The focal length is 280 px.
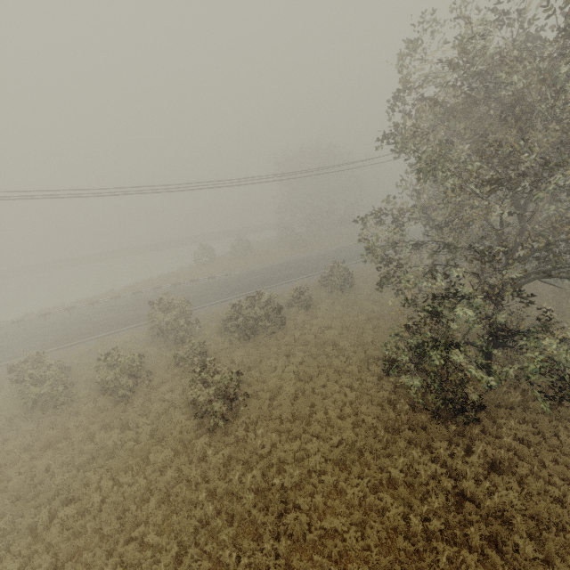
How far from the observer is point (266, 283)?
30453mm

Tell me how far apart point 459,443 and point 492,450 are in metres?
1.07

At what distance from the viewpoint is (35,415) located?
15.2 meters

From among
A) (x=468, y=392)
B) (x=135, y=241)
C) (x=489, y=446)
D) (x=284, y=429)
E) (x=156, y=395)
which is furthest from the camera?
(x=135, y=241)

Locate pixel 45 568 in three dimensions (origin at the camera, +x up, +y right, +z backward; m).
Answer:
(-8.83, -7.44, -8.87)

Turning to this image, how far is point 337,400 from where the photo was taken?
45.9 ft

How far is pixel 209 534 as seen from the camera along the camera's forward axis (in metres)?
9.42

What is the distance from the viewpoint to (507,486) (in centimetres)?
962

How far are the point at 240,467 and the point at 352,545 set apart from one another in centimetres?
449

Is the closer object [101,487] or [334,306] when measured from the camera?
[101,487]

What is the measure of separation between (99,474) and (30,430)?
19.4 ft

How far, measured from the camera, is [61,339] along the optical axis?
75.8 ft

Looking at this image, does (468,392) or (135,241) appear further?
(135,241)

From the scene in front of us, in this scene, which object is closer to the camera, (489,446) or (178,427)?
(489,446)

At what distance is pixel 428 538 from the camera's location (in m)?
8.68

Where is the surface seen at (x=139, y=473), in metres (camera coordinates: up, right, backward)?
(-7.74, -5.98, -11.70)

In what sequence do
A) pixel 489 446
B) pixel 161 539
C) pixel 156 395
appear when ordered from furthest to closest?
pixel 156 395, pixel 489 446, pixel 161 539

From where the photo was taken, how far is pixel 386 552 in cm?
849

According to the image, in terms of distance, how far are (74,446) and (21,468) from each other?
2003 millimetres

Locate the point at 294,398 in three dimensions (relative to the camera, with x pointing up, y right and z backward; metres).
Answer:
(-5.90, 0.49, -14.80)

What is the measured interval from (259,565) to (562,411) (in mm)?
13261
